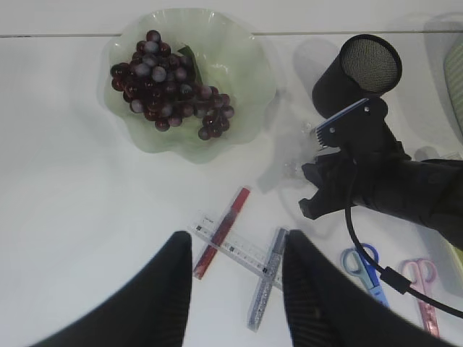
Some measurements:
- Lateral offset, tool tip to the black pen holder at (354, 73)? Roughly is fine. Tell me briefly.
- 16 cm right to line up with the black pen holder at (354, 73).
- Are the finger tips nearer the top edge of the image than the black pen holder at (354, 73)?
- No.
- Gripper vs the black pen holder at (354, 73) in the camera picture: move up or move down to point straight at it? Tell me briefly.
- Shift up.
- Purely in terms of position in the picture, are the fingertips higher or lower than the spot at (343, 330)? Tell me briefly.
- In the picture, the fingertips appear higher than the spot at (343, 330).
